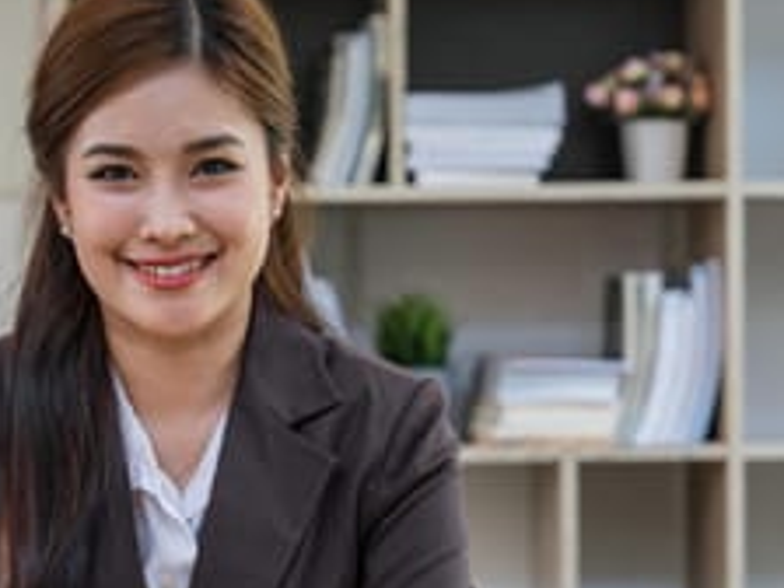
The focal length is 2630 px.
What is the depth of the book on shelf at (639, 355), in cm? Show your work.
Endpoints: (633, 269), (633, 443)
Real span ~ 27.3 cm
Span in pixels = 443 - 269 = 174 px
Distance from the camera = focal length * real span / span in pixels = 2630 * 27.3 / 174 = 412.6 cm
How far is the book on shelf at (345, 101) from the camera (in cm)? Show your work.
Endpoints: (376, 13), (342, 188)
Real span ~ 27.8 cm
Span in pixels = sqrt((376 - 342)**2 + (188 - 13)**2) = 178 px
Distance from the camera = focal length * real span / span in pixels = 2630 * 27.8 / 178 = 410.8 cm
